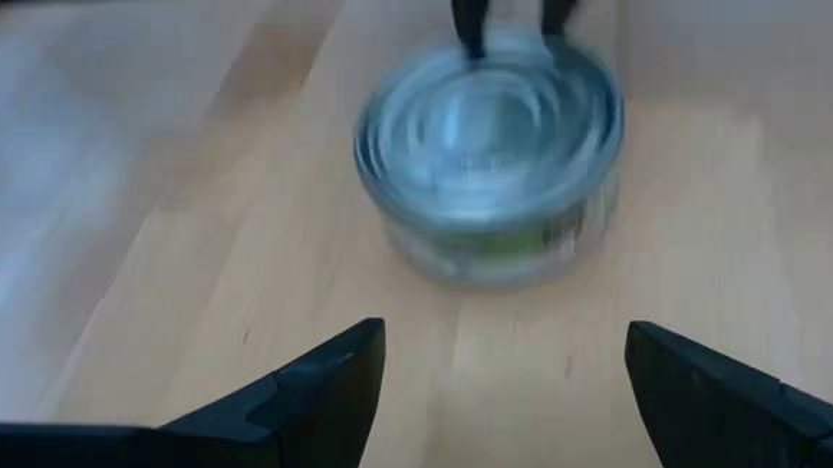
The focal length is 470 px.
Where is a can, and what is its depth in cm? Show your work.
Pixel: (489, 138)
Edges: (355, 155), (616, 155)
Size in pixels = 616 - 355 = 261 px
Physical size: about 7.9 cm
Depth = focal length * physical size / size in pixels = 470 * 7.9 / 261 = 14.2 cm
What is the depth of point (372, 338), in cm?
9.9
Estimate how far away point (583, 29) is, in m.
0.203
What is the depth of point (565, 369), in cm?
13.2
